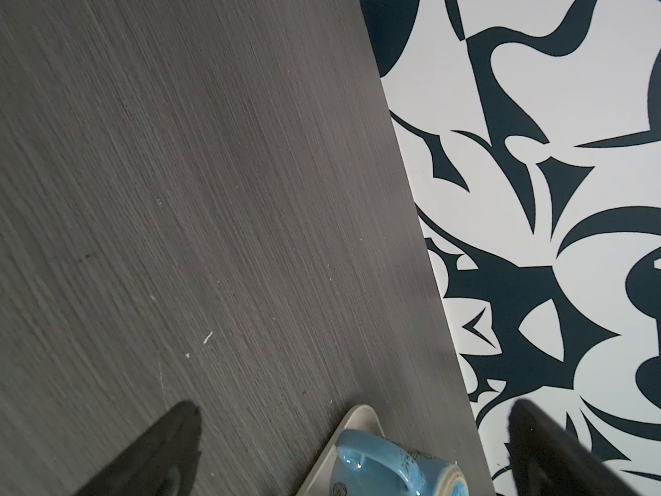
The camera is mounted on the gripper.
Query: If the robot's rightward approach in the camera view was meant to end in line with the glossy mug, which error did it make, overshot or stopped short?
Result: stopped short
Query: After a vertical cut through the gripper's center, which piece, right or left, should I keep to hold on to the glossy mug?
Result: right
